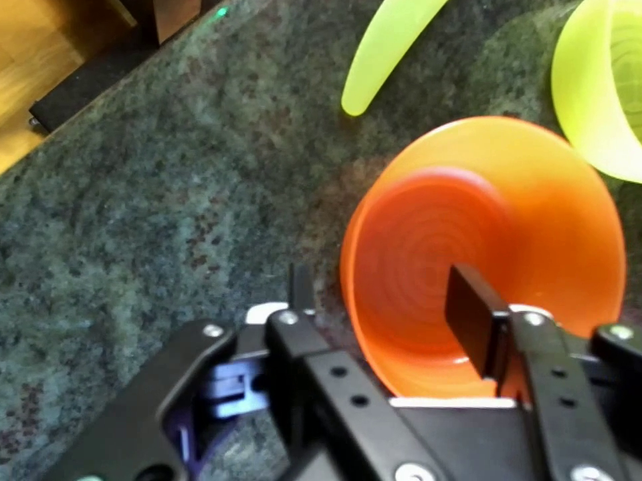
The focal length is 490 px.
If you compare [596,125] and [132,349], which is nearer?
[132,349]

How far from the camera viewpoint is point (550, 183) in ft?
0.700

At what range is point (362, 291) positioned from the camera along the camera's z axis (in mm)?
221

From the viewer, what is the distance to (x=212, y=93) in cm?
20.7

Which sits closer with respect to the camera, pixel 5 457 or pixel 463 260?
pixel 5 457

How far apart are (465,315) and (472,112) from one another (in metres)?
0.123

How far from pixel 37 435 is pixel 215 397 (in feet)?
0.418

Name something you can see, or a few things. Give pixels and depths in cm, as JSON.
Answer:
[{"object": "orange bowl", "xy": [427, 226], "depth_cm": 22.9}]

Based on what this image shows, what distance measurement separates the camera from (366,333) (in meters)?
0.218

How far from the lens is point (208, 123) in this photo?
0.207 meters

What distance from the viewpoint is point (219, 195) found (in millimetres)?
209

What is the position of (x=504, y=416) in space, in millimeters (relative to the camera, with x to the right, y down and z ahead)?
(35, 33, 95)

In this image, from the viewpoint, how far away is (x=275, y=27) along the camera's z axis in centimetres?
21.4

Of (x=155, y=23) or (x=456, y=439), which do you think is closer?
(x=456, y=439)

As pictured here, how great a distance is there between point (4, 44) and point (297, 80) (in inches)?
40.63

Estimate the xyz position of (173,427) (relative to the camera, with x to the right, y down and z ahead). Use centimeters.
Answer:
(-2.7, 3.4, 8.8)

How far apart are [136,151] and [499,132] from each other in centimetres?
14.5

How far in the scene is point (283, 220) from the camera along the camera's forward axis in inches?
8.54
